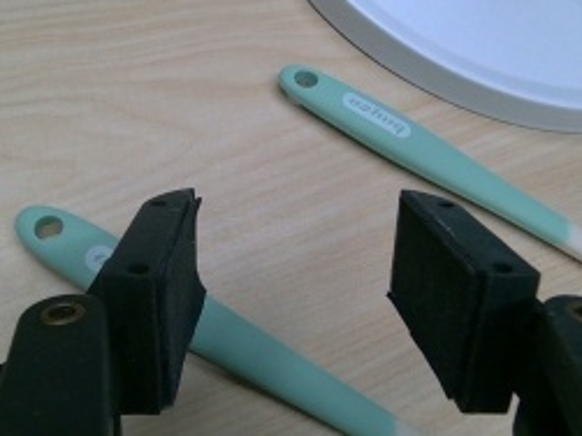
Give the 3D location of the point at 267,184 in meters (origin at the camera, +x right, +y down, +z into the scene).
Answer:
(-0.007, -0.010, 0.153)

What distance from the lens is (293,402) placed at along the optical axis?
0.121 meters

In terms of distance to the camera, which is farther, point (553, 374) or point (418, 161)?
point (418, 161)

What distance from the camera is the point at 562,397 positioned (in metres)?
0.066

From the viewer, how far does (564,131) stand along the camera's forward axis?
0.195 meters

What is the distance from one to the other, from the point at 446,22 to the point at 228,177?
0.354ft

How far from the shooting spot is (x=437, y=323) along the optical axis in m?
0.091

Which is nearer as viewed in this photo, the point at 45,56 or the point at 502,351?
the point at 502,351

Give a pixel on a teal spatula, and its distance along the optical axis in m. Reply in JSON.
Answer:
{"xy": [423, 147], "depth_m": 0.164}

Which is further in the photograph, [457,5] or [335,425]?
[457,5]

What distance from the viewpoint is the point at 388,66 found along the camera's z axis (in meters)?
0.189

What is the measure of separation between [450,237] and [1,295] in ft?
0.344

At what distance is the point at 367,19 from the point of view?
0.184m

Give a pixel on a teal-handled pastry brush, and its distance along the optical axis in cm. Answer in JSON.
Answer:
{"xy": [258, 360], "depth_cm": 12.2}

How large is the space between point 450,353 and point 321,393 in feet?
0.151

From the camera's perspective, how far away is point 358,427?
12.1 centimetres

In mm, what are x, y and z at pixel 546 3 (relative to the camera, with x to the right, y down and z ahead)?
(106, -89, 218)

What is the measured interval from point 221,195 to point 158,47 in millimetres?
61

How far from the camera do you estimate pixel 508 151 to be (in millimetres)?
184
